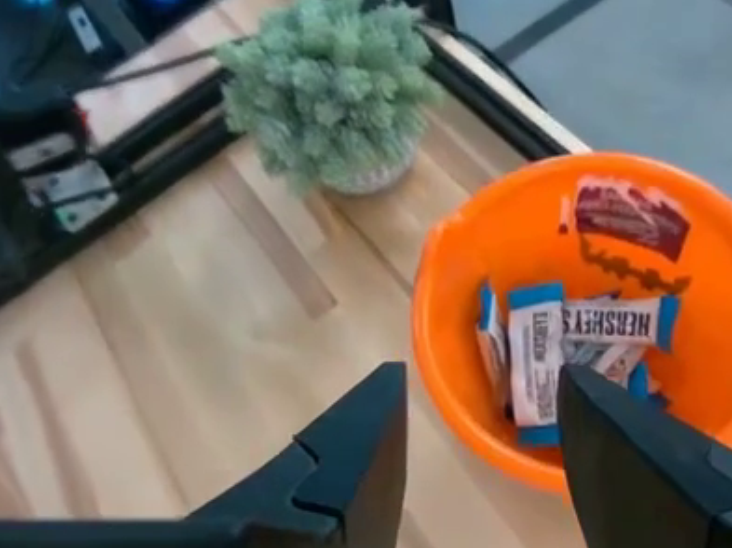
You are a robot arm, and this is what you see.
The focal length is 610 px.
the orange bucket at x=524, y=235 side relative to gripper (left/right): Right
fingers to the orange bucket forward along the gripper's pointing direction: 24 centimeters
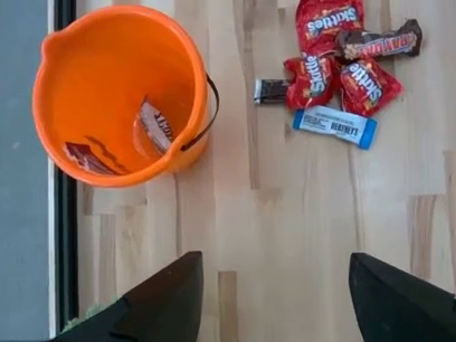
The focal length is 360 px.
fingers to the dark brown candy bar at x=269, y=89 forward along the gripper's pointing direction: 35 centimeters
